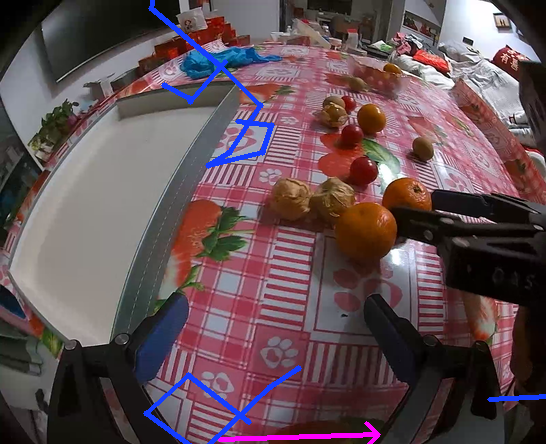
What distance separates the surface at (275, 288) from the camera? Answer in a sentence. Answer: The camera's distance to the surface at (275, 288) comes out to 11.9 centimetres.
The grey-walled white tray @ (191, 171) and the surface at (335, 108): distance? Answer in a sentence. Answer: Between the grey-walled white tray @ (191, 171) and the surface at (335, 108), the distance is 15.7 centimetres.
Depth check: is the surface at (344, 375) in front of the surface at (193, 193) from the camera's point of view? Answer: yes
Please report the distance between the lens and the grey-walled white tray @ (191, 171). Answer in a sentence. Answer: The grey-walled white tray @ (191, 171) is at a depth of 14.3 centimetres.
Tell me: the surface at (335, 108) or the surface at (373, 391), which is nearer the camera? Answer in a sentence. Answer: The surface at (335, 108) and the surface at (373, 391) differ in depth, and the closer of them is the surface at (373, 391).
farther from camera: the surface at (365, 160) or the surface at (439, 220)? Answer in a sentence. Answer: Ranking the surface at (365, 160) and the surface at (439, 220) by depth, the farther comes out as the surface at (365, 160).
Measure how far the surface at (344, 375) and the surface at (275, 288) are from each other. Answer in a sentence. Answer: Measured in 3D, the distance from the surface at (344, 375) to the surface at (275, 288) is 6.7 centimetres.
